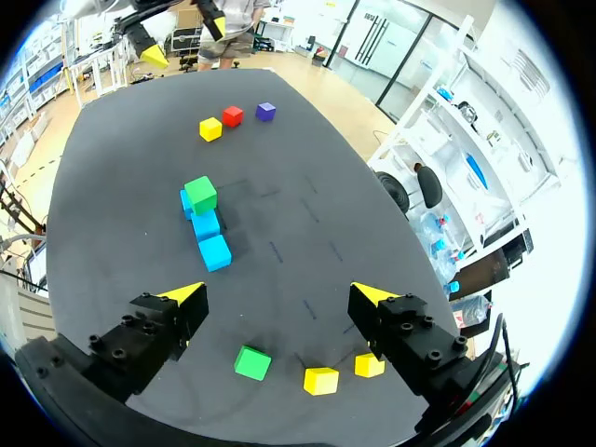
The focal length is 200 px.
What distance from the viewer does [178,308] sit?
0.225 feet

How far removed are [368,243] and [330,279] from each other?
0.102 meters

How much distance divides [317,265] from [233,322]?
13.6 centimetres

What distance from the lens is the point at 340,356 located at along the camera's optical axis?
20.9cm

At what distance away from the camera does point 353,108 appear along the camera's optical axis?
232.5 centimetres

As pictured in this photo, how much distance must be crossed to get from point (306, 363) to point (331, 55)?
4579mm

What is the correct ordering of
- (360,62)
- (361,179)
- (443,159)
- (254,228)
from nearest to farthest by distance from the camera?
(254,228)
(361,179)
(443,159)
(360,62)

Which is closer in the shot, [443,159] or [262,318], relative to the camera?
[262,318]

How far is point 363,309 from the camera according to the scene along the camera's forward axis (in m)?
0.087

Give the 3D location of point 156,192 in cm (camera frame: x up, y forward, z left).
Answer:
(3.7, 24.9, 19.3)

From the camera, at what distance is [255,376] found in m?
0.151

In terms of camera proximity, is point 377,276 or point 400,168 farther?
point 400,168

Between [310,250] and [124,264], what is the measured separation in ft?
0.857

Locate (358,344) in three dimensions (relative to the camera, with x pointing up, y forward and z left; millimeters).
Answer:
(-180, 223, -104)

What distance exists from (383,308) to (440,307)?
0.393m

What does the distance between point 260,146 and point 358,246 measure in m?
0.249

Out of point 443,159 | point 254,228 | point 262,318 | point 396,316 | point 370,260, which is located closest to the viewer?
point 396,316

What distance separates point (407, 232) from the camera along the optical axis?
1.173 ft

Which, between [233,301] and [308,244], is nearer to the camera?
[233,301]

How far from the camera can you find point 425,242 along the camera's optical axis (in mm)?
928

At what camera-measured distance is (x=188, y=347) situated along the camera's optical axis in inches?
6.67

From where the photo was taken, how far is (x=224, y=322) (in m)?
0.198

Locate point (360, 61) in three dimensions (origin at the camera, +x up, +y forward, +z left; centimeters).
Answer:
(282.7, 255.2, -136.7)
